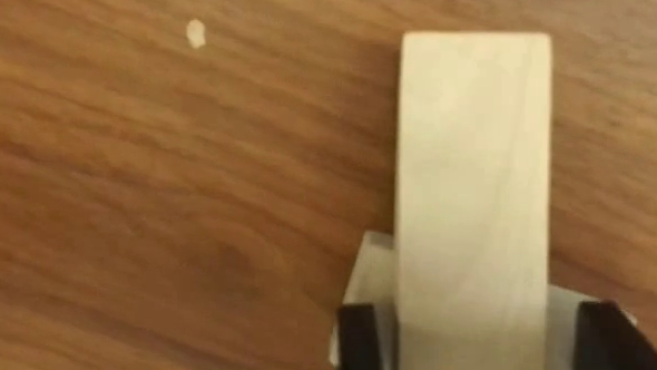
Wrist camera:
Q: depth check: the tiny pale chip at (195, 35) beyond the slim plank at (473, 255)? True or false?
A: true
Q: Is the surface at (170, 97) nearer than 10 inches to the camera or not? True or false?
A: true
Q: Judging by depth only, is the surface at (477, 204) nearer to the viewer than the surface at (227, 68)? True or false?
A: true
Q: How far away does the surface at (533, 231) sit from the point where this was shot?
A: 6.0 inches
